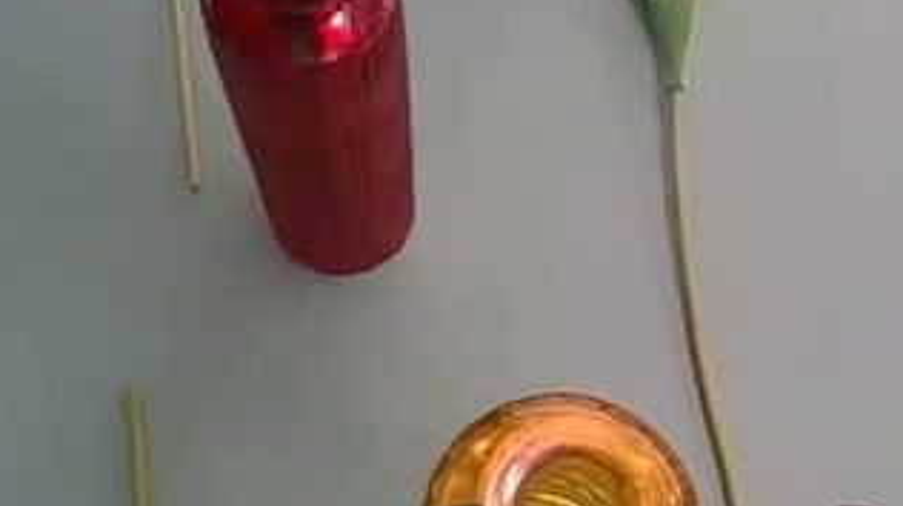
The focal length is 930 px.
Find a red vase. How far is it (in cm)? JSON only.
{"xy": [301, 18], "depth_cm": 23.0}
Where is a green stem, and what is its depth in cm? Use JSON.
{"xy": [675, 155], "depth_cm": 37.1}
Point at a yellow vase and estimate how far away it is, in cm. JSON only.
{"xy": [575, 478], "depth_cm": 22.3}
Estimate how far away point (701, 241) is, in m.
0.359
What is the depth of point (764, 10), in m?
0.404
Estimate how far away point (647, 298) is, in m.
0.348
